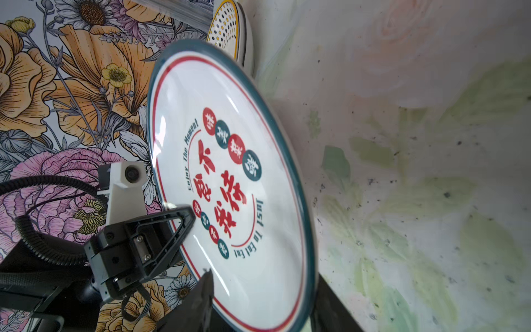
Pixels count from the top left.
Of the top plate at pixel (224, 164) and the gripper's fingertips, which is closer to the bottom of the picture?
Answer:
The gripper's fingertips are closer to the bottom edge than the top plate at pixel (224, 164).
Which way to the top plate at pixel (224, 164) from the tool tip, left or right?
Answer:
Left for the top plate at pixel (224, 164).
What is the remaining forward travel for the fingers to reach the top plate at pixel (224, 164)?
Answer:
I'd say 0.054 m.
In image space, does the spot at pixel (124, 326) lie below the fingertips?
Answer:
Yes.
